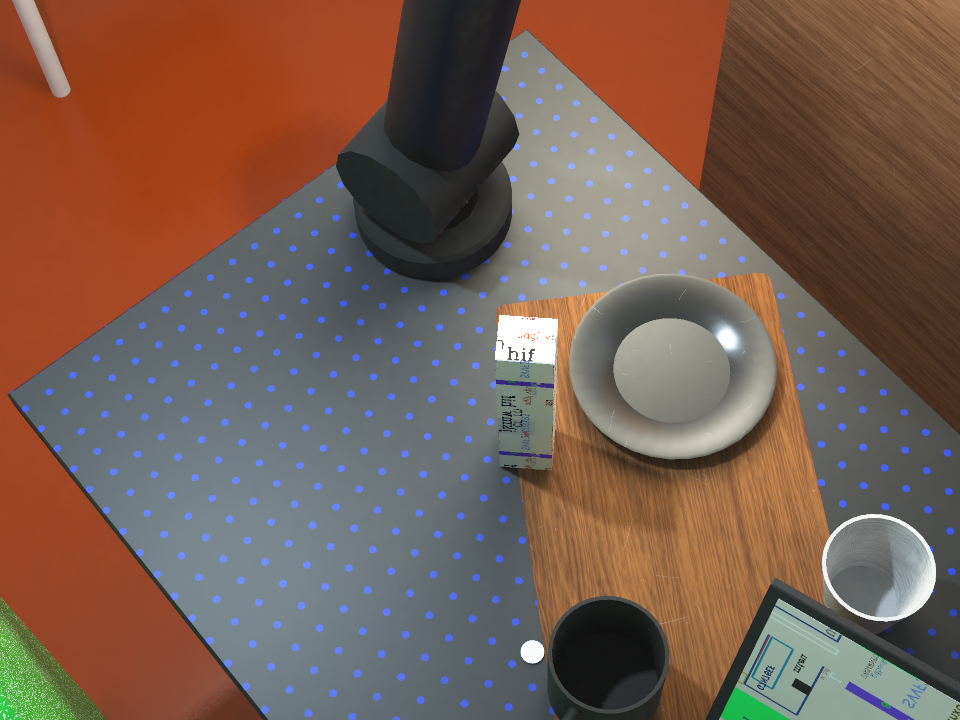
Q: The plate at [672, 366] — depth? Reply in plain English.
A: Along the camera's viewing axis, the plate at [672, 366] is 4.8 feet out.
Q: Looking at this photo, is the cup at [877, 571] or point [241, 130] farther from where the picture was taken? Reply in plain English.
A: Comparing point [241, 130] and the cup at [877, 571], the more distant object is point [241, 130].
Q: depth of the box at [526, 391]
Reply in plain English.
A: From where the picture was taken, the box at [526, 391] is about 4.2 feet away.
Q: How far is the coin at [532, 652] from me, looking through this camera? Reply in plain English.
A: From the look of it, the coin at [532, 652] is 4.5 feet from the camera.
